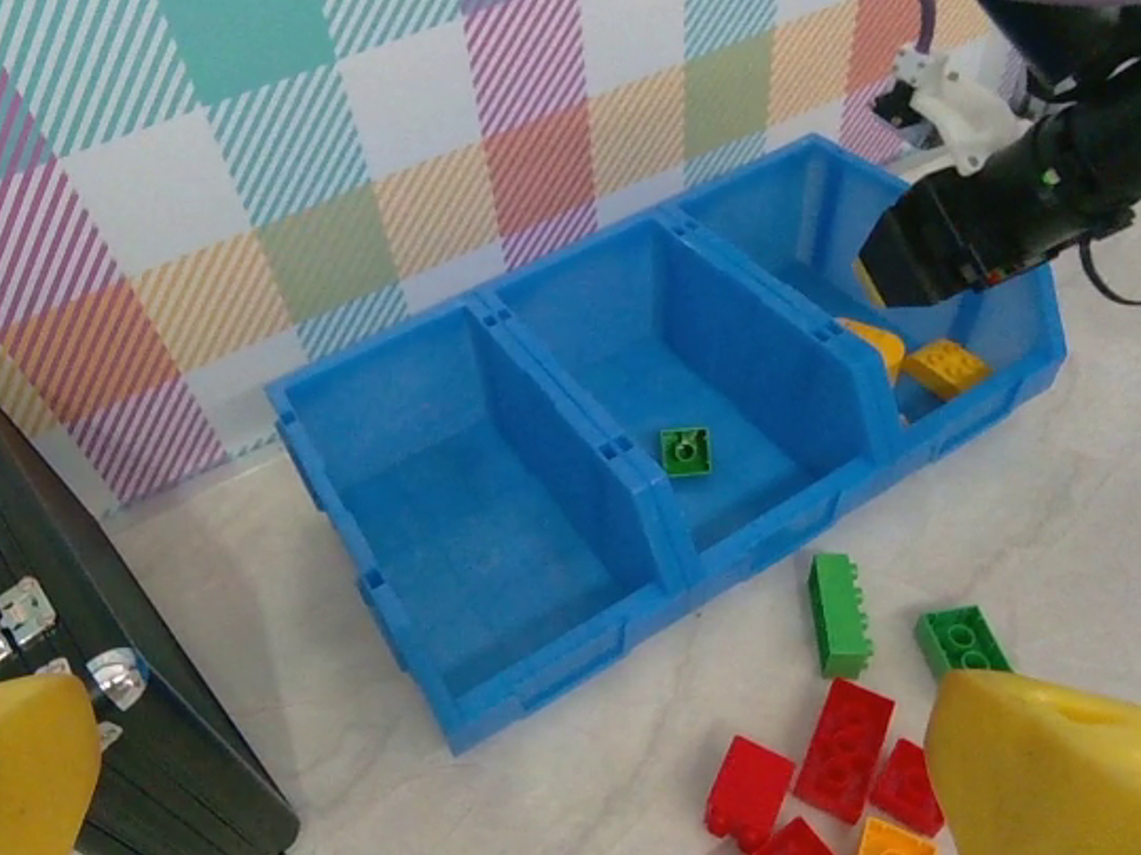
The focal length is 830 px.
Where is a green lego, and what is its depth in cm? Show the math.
Location: (837, 597)
Edge pixels: (831, 555), (850, 678)
Span in the image = √((850 - 831)² + (678 - 555)²) = 124 px
Physical span ≈ 6.8 cm
Depth = focal length · physical span / span in the image = 830 · 6.8 / 124 = 45.5 cm
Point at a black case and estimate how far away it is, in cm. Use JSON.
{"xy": [191, 820], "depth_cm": 35.0}
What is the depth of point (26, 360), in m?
0.541
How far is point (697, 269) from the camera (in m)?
0.568
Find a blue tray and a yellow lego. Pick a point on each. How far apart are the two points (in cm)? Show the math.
Blue tray: at (475, 445), depth ≈ 61.5 cm
Yellow lego: at (945, 365), depth ≈ 58.2 cm
Offset in the image plane ≈ 33.7 cm
Depth offset = 61.5 - 58.2 = 3.3 cm
Total distance = √(offset in the image plane² + depth offset²) = √(33.7² + 3.3²) = 33.9 cm
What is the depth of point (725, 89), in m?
0.674
